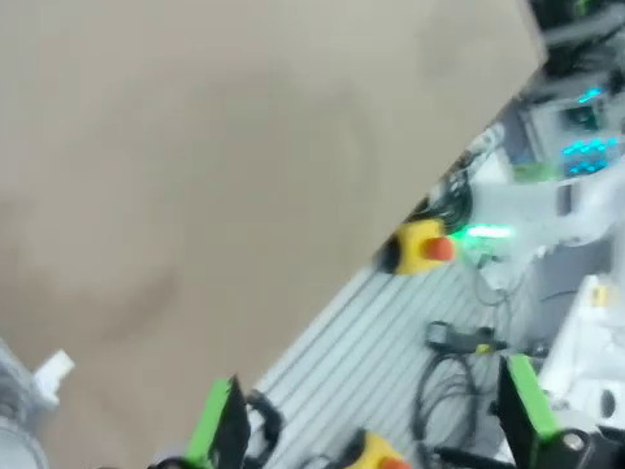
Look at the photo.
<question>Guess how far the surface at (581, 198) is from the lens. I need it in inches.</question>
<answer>26.4 inches</answer>
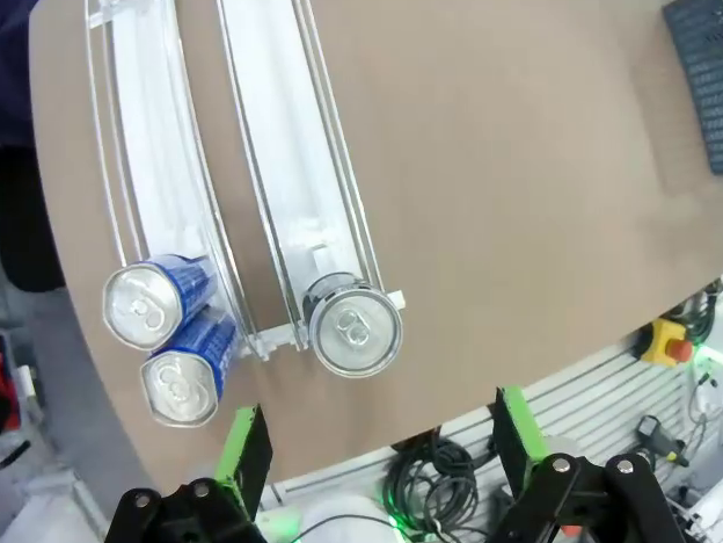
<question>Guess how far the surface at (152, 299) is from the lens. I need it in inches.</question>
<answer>8.8 inches</answer>
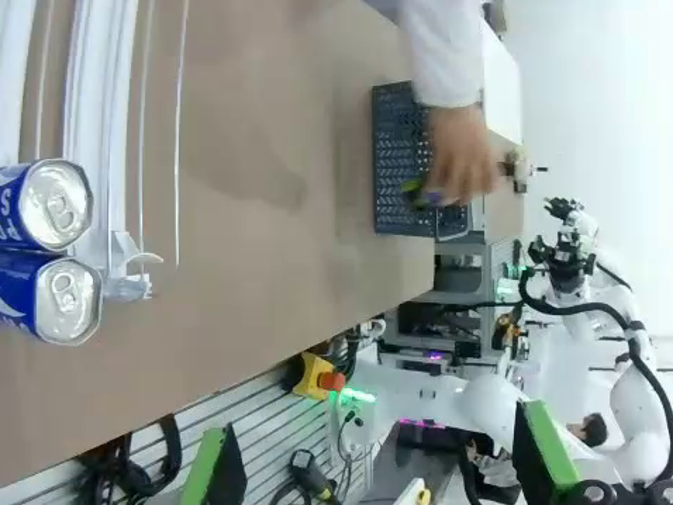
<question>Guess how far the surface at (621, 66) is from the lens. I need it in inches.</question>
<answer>130.4 inches</answer>
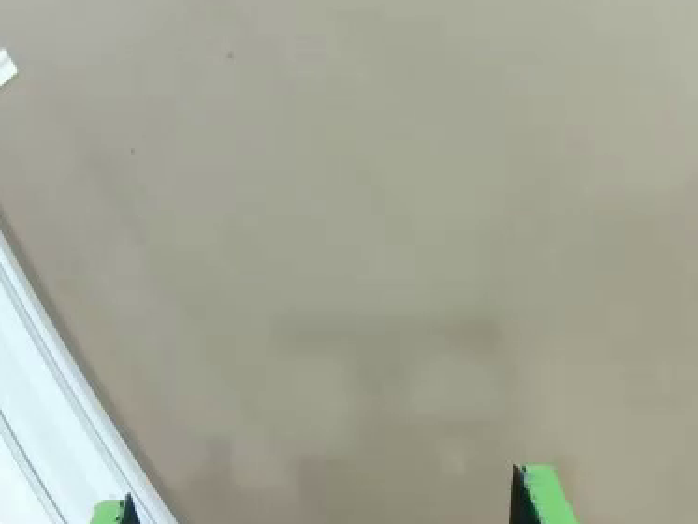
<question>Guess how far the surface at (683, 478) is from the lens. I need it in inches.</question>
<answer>8.9 inches</answer>
